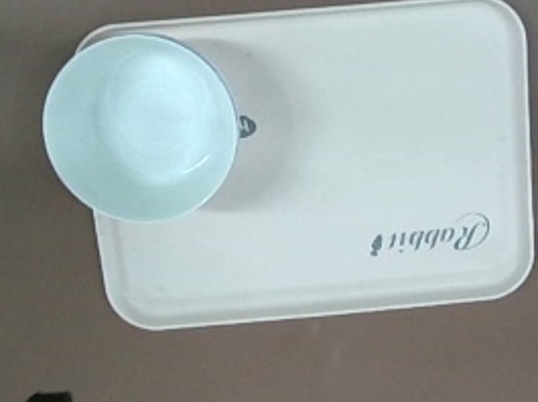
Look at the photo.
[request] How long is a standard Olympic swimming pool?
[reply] 50 metres
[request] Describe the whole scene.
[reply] A white tray with rounded corners lies on a plain brownish surface, with the word "Rabbit" printed on it upside down in the view. A round, empty, pale blue bowl rests over its upper left corner. A small dark object shows at the bottom left edge of the photo.
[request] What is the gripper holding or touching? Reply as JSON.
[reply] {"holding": null, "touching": null}
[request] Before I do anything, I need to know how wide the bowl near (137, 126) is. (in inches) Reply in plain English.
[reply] 4.8 in wide.
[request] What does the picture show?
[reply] A pale blue bowl sits on the corner of a white rectangular tray on a brownish surface.
